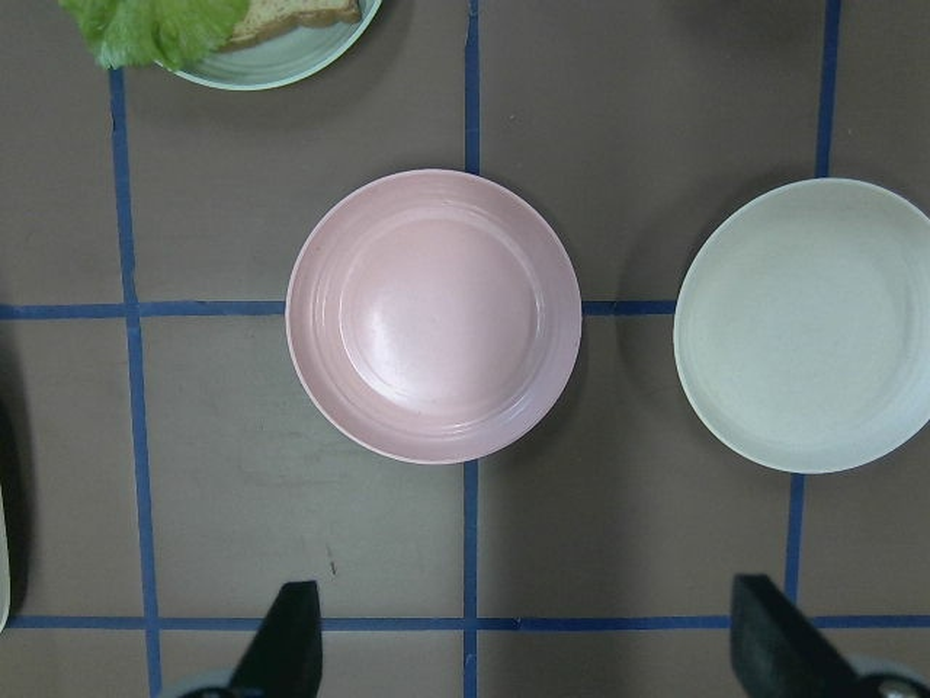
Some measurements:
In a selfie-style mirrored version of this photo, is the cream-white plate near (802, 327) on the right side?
no
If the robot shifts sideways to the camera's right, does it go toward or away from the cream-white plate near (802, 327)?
toward
